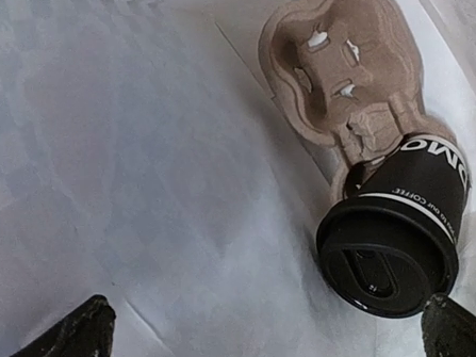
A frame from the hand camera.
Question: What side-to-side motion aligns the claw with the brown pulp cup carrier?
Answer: Right by 5.5 cm.

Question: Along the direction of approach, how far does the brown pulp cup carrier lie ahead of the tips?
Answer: About 20.4 cm.

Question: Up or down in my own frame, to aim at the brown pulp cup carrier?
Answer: Up.

